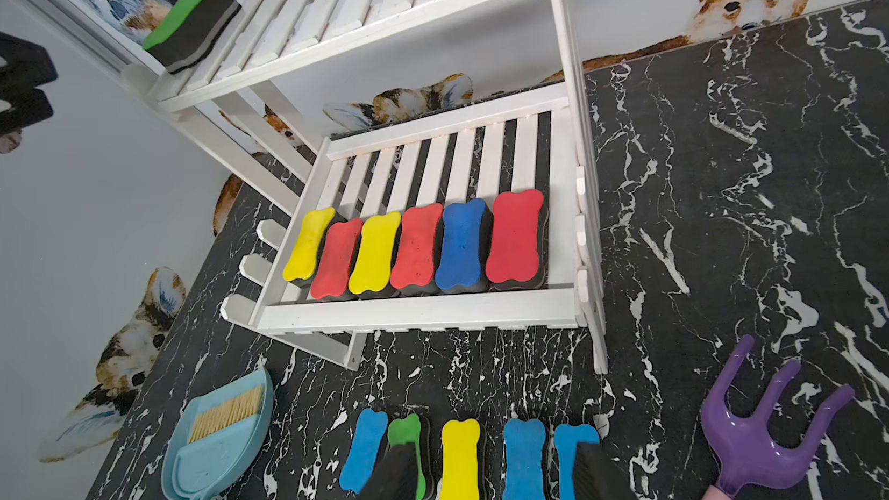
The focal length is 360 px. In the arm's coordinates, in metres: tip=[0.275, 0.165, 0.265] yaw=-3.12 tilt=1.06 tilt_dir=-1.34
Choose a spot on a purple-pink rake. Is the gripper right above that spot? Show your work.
Purple-pink rake: at (760, 442)
Where the gripper would land: (605, 489)
Gap right in the image ≈ 0.118 m
Gap up in the image ≈ 0.027 m
Image right, in the arm's axes = (cos(yaw), sin(yaw)) = (cos(-3.12), sin(-3.12)) = (-1.000, -0.022)
Image up, in the arm's axes = (-sin(yaw), cos(yaw)) = (0.022, -1.000)
Move = gap right × image right + gap up × image up = 0.118 × (-1.000, -0.022) + 0.027 × (0.022, -1.000) = (-0.117, -0.030) m
Target = tip + move = (0.275, 0.165) + (-0.117, -0.030) = (0.158, 0.135) m
Distance to move = √((-0.117)² + (-0.030)²) = 0.121 m
Lined up (within 0.02 m)? 0.121 ≥ 0.02, so no
